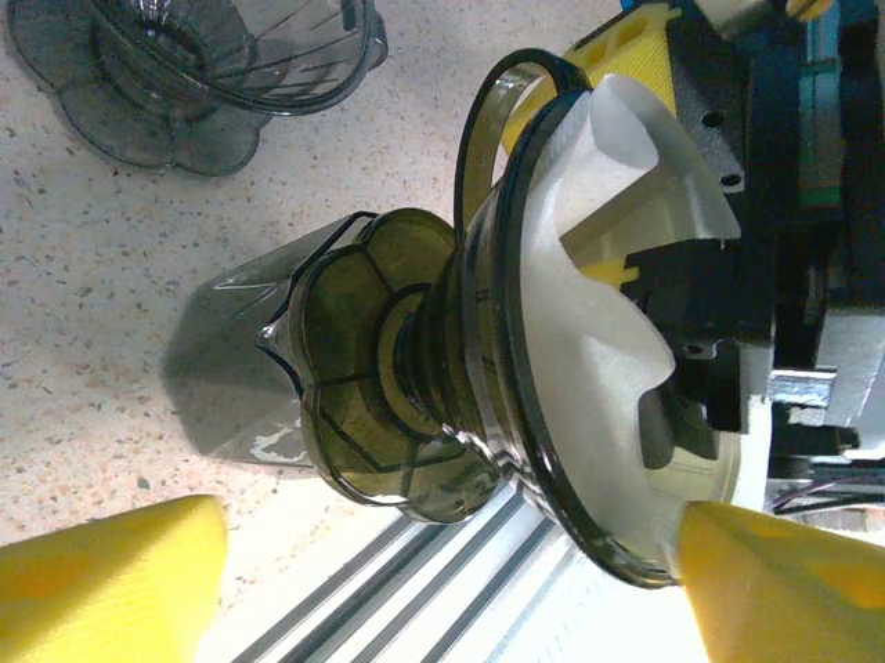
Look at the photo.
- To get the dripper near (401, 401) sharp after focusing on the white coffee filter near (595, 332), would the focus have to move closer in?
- no
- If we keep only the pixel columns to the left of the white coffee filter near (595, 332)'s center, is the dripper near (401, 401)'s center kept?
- yes
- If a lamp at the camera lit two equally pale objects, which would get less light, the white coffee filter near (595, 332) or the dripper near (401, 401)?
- the dripper
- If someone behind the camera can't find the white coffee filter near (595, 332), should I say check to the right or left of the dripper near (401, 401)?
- right
